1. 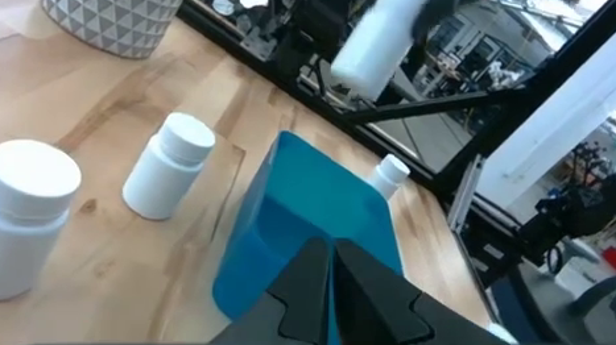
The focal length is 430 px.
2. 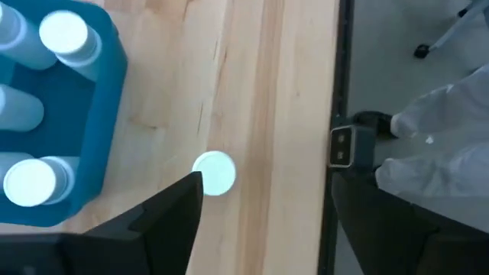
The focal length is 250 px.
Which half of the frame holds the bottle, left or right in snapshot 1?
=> left
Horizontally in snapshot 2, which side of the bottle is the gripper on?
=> right
